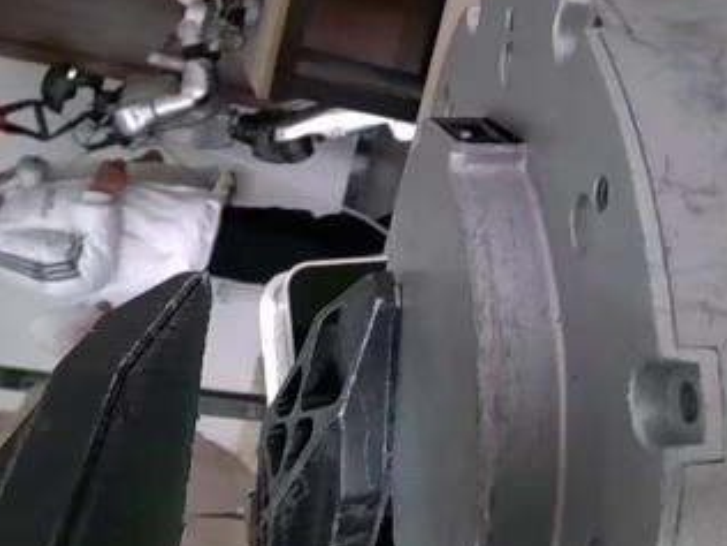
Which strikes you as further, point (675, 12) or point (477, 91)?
point (477, 91)

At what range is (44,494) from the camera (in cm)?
7.3

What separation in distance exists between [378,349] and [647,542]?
0.159 feet

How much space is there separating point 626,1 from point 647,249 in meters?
0.023

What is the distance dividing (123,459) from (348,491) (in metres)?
0.041

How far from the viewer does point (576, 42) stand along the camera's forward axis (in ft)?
0.233

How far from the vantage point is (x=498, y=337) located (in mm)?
77

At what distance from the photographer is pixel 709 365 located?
61 millimetres

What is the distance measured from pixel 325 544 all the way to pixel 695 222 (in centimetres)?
7.5

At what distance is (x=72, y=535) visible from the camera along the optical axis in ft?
0.231

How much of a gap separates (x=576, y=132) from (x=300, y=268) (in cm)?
11.3

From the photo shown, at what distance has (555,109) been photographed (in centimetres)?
7.6

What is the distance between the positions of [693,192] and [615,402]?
0.052ft

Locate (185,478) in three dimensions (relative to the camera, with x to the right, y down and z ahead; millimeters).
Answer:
(-18, 21, 96)

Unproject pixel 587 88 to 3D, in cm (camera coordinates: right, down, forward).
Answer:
(1.8, -1.5, 7.0)

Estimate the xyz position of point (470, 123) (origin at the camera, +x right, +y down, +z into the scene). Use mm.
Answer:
(11, -15, 91)

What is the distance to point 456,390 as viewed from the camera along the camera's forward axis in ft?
0.278

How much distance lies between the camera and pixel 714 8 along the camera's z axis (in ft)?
0.244

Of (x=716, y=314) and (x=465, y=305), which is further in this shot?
(x=465, y=305)

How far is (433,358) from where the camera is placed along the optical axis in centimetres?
9.4
